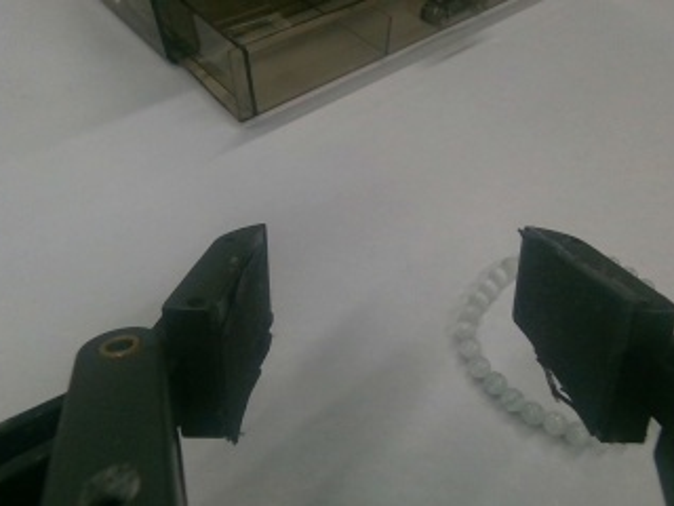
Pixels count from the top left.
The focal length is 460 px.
what is distance of point column 384, row 138 to the camera
Report lengths in cm.
Answer: 18.4 centimeters
Is point column 199, row 36 farther from the camera than point column 72, row 254, or is it the other way around?
Answer: point column 199, row 36
Camera distance of point column 647, row 28 (cm)?
Answer: 24.2 centimeters
what depth is the point located at column 270, row 53 at
Report lengths in cm.
Answer: 16.9 centimeters
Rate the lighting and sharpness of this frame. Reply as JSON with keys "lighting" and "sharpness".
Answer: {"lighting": "dim", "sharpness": "slightly soft"}
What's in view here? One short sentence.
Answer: A loop of pale beads, part of a smoky see-through plastic container and two black gripper fingers over a white surface.
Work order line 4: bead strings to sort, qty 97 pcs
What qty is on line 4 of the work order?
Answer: 97 pcs
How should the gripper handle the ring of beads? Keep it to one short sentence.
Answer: Close gently on a section of the beads and lift slowly, so the loop isn't strained or snapped.
